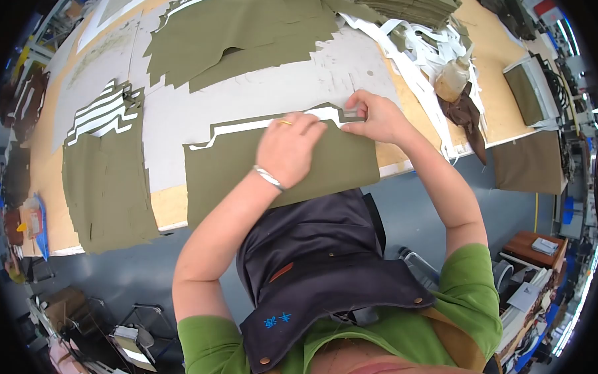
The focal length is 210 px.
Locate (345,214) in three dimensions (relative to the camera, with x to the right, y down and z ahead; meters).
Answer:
(0.107, 0.063, 0.461)

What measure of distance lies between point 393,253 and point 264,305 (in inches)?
42.08

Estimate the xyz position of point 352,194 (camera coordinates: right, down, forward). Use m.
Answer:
(0.133, 0.018, 0.498)

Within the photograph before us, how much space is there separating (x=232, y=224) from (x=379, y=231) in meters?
0.341

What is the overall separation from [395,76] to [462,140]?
0.724 feet

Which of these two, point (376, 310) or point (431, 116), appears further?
point (431, 116)

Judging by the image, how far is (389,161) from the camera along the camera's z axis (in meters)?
0.354

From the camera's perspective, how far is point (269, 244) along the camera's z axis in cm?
44.6

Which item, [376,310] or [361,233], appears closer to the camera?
[376,310]

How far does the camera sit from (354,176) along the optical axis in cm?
36.1

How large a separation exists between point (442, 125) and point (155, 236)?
0.658 meters

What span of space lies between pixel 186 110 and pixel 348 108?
0.309 m

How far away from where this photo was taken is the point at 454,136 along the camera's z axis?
36.0cm

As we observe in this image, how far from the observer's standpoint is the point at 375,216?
473mm

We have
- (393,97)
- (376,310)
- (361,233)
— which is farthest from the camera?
(361,233)

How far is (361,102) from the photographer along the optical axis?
33.7 centimetres

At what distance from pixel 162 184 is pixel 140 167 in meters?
0.068

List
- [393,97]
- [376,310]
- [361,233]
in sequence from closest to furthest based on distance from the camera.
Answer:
[376,310] < [393,97] < [361,233]

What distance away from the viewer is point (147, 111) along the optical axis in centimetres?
34.1

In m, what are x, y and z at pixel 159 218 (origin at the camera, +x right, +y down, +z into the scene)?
(-0.282, 0.065, 0.341)

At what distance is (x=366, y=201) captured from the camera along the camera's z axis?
501 mm

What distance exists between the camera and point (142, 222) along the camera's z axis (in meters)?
0.334

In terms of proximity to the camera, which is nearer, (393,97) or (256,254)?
(393,97)
